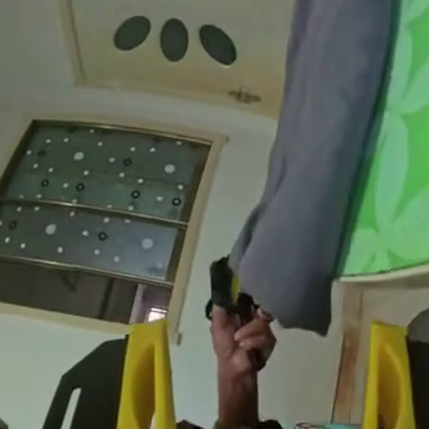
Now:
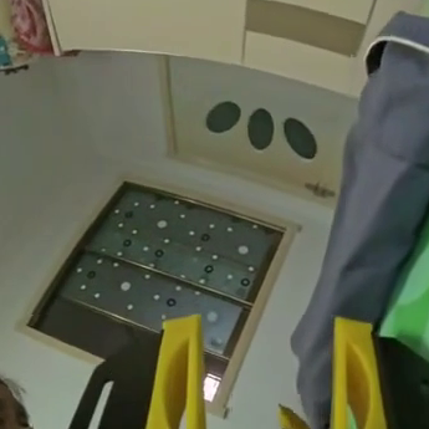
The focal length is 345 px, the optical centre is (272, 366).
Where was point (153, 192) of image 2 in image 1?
[65, 125]
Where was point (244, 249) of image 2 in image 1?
[171, 168]
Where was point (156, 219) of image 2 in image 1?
[71, 152]
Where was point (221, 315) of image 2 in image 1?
[157, 239]
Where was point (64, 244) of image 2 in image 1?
out of view
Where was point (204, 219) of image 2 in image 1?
[124, 143]
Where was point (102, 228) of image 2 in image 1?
[16, 173]
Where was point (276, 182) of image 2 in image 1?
[197, 93]
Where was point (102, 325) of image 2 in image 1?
[33, 274]
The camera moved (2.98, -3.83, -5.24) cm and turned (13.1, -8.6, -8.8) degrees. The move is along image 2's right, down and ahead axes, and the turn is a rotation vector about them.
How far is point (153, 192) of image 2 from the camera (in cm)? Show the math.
Match in image 1: (65, 125)
Lens distortion: too large to triangulate
Estimated depth ≈ 250.3 cm
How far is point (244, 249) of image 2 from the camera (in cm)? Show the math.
Match in image 1: (171, 168)
Lens distortion: too large to triangulate
Estimated depth ≈ 244.3 cm
